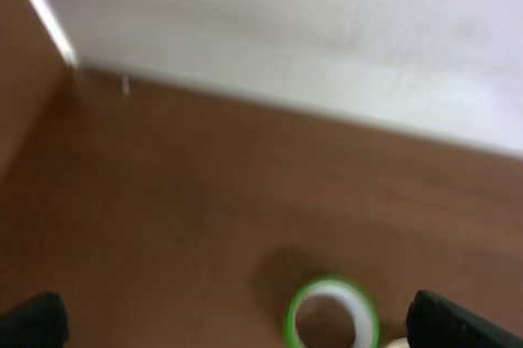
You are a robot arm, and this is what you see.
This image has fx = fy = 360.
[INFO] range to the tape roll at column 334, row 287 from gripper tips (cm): 30.9
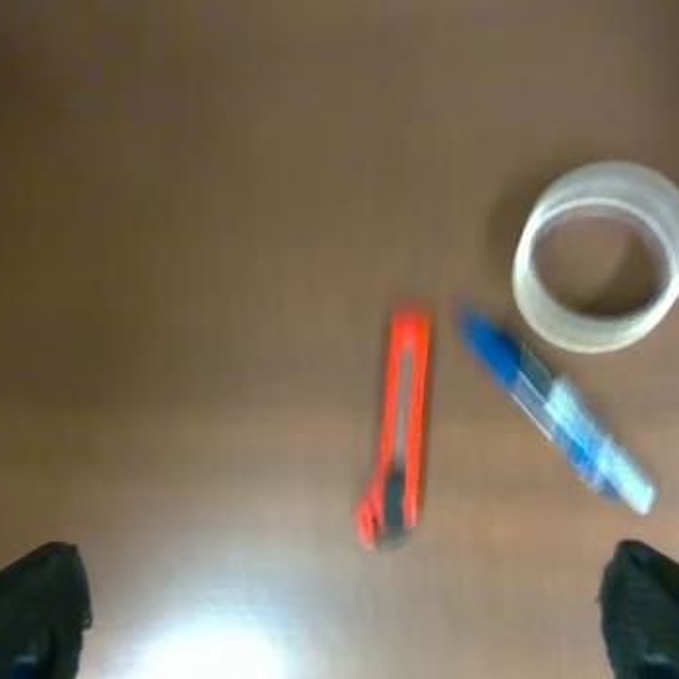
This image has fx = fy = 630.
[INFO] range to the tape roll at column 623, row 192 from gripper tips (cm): 35.3
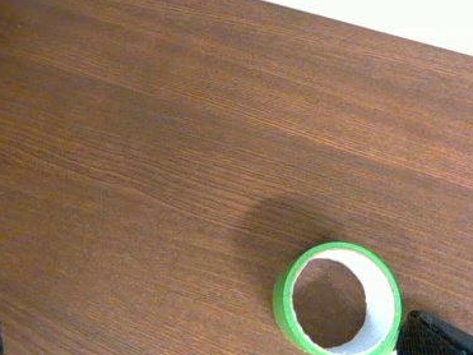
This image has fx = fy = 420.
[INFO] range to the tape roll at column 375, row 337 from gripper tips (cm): 27.4
